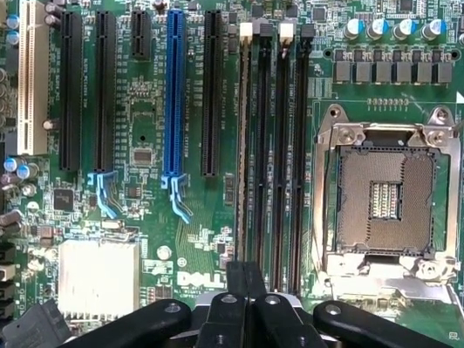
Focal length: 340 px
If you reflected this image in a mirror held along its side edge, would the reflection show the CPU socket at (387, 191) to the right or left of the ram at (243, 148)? left
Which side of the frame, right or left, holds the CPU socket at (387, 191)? right
